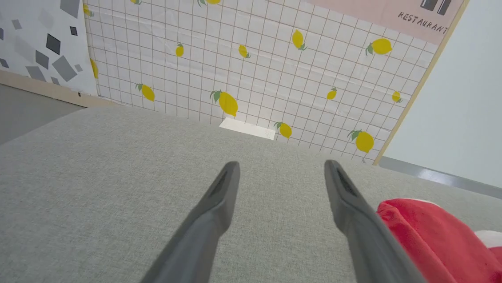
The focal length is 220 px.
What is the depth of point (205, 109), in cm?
89.4
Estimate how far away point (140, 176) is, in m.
0.246
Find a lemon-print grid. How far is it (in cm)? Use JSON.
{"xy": [280, 82], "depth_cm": 80.9}
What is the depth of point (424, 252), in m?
0.188
